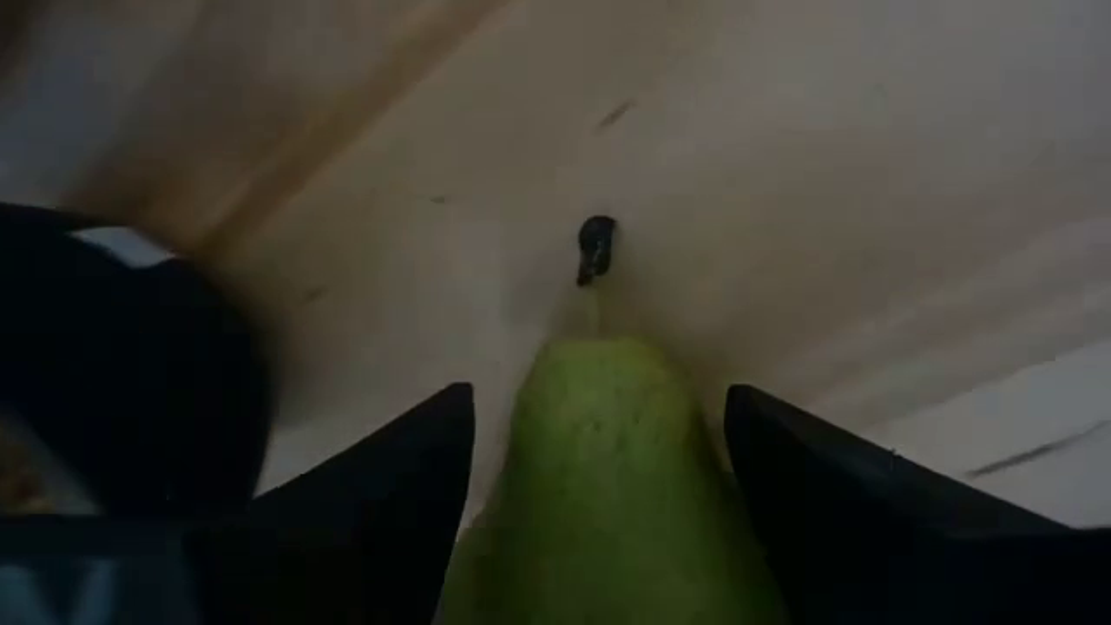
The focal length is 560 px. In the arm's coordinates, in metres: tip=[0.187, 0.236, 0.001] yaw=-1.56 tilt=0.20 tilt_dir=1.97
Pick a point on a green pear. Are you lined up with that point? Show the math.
Green pear: at (608, 540)
Where the gripper would land: (611, 415)
Error right in the picture ≈ 0.002 m
Error up in the picture ≈ -0.005 m
Picture right, in the arm's axes = (cos(yaw), sin(yaw)) = (cos(-1.56), sin(-1.56)) = (0.011, -1.000)
Picture up, in the arm's axes = (-sin(yaw), cos(yaw)) = (1.000, 0.011)
Move = error right * picture right + error up * picture up = 0.002 * (0.011, -1.000) + (-0.005) * (1.000, 0.011) = (-0.005, -0.002) m
Target = tip + move = (0.187, 0.236) + (-0.005, -0.002) = (0.182, 0.234) m
Distance to move = sqrt((-0.005)^2 + (-0.002)^2) = 0.005 m
Lined up (within 0.02 m)? 0.005 < 0.02, so yes
